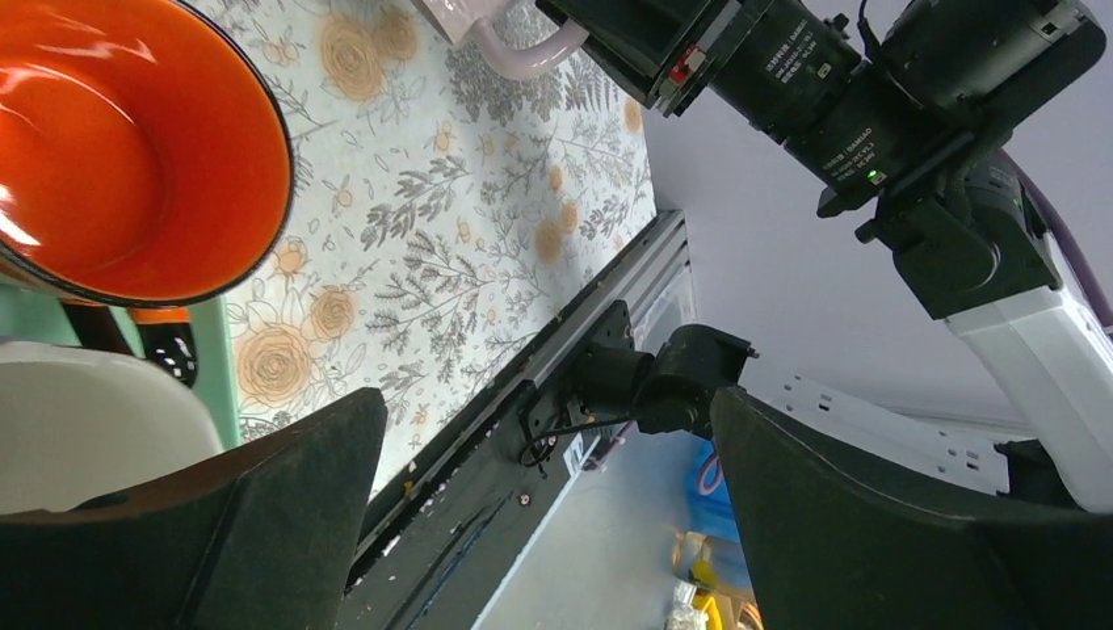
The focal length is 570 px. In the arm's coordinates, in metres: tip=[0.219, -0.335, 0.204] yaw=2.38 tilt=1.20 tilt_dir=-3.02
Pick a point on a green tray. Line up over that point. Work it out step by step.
Green tray: at (33, 318)
Spot straight below the gripper: (202, 348)
Offset right in the picture ≈ -0.053 m
Offset up in the picture ≈ 0.015 m
Picture right, in the arm's axes = (cos(yaw), sin(yaw)) = (cos(2.38), sin(2.38)) = (-0.724, 0.690)
Picture up, in the arm's axes = (-sin(yaw), cos(yaw)) = (-0.690, -0.724)
Move = offset right × picture right + offset up × picture up = -0.053 × (-0.724, 0.690) + 0.015 × (-0.690, -0.724) = (0.028, -0.047) m
Goal = tip + move = (0.219, -0.335) + (0.028, -0.047) = (0.247, -0.382) m
Distance to move = √(0.028² + (-0.047)²) = 0.055 m
Lined up before the move (within 0.02 m)? 0.055 ≥ 0.02, so no
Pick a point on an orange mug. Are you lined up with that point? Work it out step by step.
Orange mug: at (148, 158)
Spot straight below the gripper: (202, 348)
Offset right in the picture ≈ -0.019 m
Offset up in the picture ≈ 0.078 m
Picture right, in the arm's axes = (cos(yaw), sin(yaw)) = (cos(2.38), sin(2.38)) = (-0.724, 0.690)
Picture up, in the arm's axes = (-sin(yaw), cos(yaw)) = (-0.690, -0.724)
Move = offset right × picture right + offset up × picture up = -0.019 × (-0.724, 0.690) + 0.078 × (-0.690, -0.724) = (-0.040, -0.070) m
Goal = tip + move = (0.219, -0.335) + (-0.040, -0.070) = (0.179, -0.405) m
Distance to move = √((-0.040)² + (-0.070)²) = 0.081 m
Lined up (within 0.02 m)? 0.081 ≥ 0.02, so no
